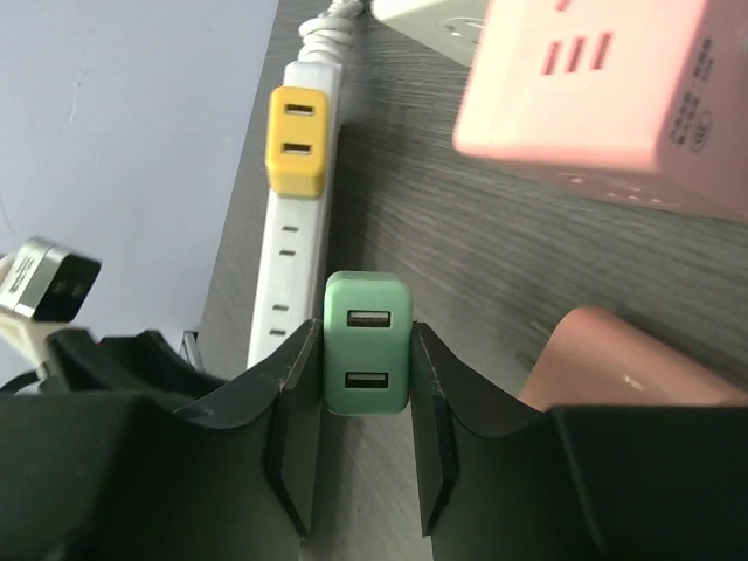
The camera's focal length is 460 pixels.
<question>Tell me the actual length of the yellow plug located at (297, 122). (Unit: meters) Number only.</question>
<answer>0.049</answer>
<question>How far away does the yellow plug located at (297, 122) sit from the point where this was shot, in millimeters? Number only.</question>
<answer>197</answer>
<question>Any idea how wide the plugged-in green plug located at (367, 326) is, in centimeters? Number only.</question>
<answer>2.4</answer>
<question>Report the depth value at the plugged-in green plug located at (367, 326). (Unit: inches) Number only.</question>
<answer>5.1</answer>
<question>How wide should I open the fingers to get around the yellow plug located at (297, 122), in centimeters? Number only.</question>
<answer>2.6</answer>
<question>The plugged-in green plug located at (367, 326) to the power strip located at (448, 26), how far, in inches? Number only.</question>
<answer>4.6</answer>
